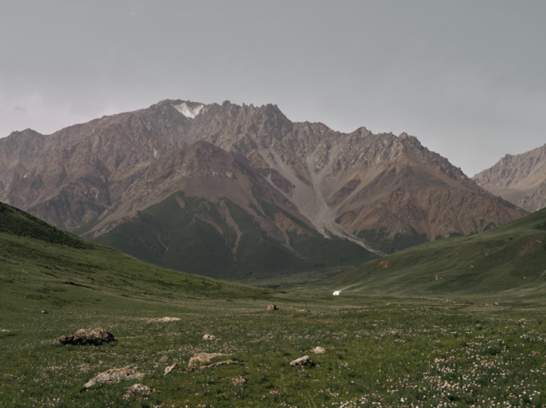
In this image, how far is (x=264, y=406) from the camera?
814 inches

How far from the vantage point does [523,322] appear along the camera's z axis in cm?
3408

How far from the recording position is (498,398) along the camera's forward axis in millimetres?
18173

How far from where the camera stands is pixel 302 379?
955 inches

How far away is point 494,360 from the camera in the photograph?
76.2 ft

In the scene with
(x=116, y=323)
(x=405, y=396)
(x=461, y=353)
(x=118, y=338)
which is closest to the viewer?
(x=405, y=396)

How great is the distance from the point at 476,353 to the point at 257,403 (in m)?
11.7

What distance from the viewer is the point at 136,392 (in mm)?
23523

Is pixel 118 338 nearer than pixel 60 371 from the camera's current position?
No

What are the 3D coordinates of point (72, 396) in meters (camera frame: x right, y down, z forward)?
(-9.87, 9.46, 23.81)

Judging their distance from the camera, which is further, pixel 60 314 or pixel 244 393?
pixel 60 314

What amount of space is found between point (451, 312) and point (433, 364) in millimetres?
36938

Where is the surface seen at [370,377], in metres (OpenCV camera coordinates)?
(4.62, 8.23, 23.39)

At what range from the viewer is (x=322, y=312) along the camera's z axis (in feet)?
216

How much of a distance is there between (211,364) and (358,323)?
2120cm

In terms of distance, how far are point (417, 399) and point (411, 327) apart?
21948 millimetres

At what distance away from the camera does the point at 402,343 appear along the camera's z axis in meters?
29.9

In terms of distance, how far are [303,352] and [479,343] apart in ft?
34.0

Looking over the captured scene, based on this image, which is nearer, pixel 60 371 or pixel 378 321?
pixel 60 371

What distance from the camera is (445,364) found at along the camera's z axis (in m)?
23.8

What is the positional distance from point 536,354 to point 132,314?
60151mm

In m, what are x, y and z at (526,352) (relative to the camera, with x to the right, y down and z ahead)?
(12.34, 7.19, 24.07)

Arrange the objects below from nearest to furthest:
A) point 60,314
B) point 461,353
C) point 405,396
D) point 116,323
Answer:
point 405,396
point 461,353
point 116,323
point 60,314
